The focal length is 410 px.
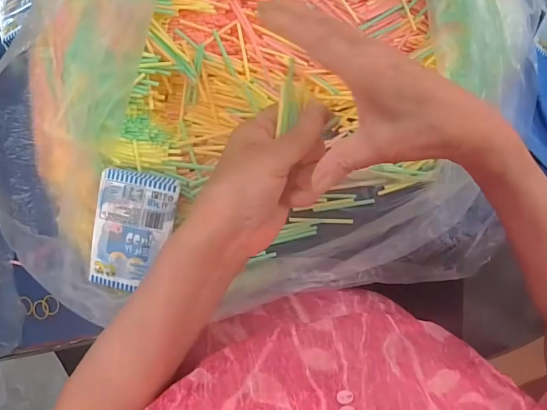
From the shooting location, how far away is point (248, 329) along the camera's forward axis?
33.1 cm

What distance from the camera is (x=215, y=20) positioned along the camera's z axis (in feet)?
1.236

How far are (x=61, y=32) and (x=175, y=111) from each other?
0.141 metres

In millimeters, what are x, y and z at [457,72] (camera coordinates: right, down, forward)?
(183, -133, 362)

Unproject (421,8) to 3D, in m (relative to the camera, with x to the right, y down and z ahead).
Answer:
(0.166, -0.220, 0.398)

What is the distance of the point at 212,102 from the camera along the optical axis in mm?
383

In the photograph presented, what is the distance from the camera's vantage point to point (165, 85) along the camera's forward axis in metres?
0.370

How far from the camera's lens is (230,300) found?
348 millimetres

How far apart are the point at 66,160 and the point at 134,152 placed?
6.6 cm

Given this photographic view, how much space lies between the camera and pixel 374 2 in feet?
1.293

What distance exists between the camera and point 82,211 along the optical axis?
355 mm

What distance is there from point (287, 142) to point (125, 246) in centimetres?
17.6

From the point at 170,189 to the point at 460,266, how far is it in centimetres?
30.3

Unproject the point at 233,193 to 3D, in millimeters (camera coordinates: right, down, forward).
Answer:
(-26, -8, 266)

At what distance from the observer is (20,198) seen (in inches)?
12.42

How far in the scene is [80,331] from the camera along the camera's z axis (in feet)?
1.226

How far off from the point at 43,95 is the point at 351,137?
0.290 metres
